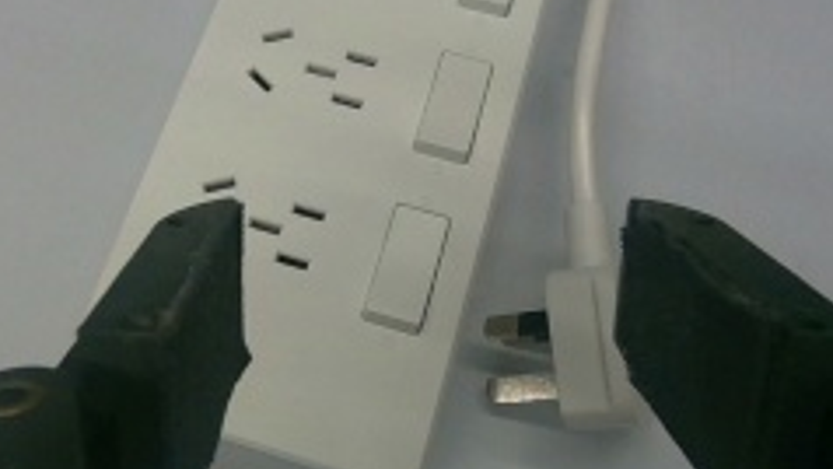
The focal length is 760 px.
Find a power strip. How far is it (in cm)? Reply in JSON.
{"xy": [341, 120], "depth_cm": 19.2}
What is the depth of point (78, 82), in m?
0.225
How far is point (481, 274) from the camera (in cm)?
20.4
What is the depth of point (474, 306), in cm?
20.1
